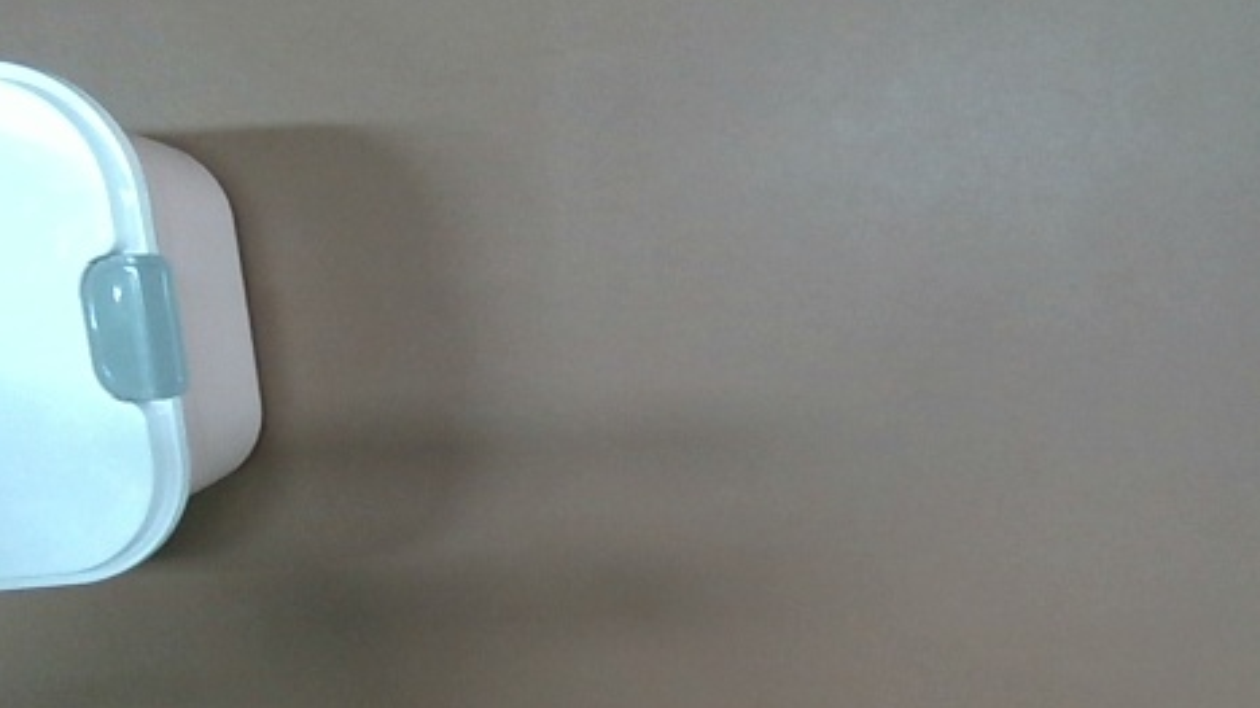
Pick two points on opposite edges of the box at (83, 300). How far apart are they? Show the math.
Physical size: about 22.3 cm
Edges: (83, 95), (83, 580)
Size in pixels = 580 - 95 = 485 px
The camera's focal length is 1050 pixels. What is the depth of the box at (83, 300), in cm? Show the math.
Depth = focal length * physical size / size in pixels = 1050 * 22.3 / 485 = 48.3 cm
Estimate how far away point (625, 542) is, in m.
0.64
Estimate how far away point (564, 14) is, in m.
0.58
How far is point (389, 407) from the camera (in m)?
0.63
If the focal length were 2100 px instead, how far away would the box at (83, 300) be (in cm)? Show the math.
Depth = focal length * physical size / size in pixels = 2100 * 22.3 / 485 = 96.6 cm
